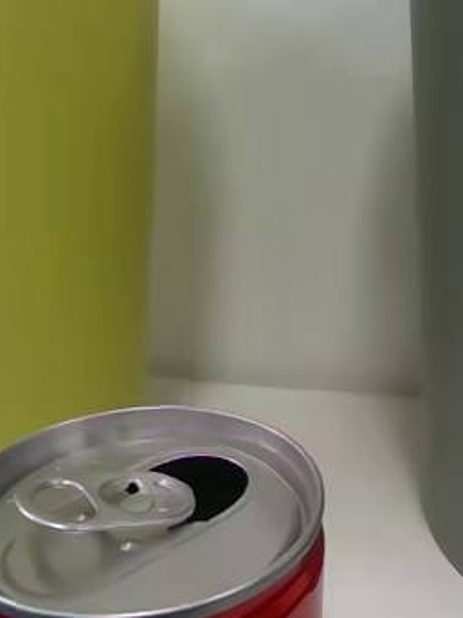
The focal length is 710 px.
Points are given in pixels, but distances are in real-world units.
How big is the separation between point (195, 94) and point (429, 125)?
0.175 meters

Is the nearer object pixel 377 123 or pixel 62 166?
pixel 62 166

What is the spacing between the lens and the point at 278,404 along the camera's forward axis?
1.195 feet

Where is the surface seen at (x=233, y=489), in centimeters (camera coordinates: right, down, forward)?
(0.0, 2.7, 10.4)

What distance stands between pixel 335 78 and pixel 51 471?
0.267 m

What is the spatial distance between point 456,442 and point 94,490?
0.147 meters

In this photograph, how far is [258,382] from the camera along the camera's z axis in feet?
1.288

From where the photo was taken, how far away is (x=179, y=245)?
1.241 ft

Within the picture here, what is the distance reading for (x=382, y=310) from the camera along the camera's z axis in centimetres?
36.2

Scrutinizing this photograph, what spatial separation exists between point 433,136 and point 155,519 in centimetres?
14.5

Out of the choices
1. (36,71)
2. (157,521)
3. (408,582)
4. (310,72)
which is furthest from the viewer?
(310,72)

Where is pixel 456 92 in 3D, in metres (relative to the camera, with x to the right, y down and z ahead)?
(0.058, -0.056, 0.183)

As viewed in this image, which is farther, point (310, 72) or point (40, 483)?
point (310, 72)

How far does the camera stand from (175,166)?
1.195ft

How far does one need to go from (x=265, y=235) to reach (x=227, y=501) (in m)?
0.272

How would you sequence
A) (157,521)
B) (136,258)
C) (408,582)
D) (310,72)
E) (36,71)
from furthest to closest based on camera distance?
(310,72) > (136,258) > (408,582) > (36,71) > (157,521)

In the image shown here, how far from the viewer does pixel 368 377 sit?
14.78 inches

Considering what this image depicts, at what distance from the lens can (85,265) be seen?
0.235 metres

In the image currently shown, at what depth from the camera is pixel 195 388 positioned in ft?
1.277

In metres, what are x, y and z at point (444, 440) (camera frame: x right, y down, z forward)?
(0.070, 0.043, 0.227)

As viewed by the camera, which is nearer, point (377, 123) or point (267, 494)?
point (267, 494)

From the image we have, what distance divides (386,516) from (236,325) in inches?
5.86

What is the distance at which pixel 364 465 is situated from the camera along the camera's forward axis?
11.97 inches
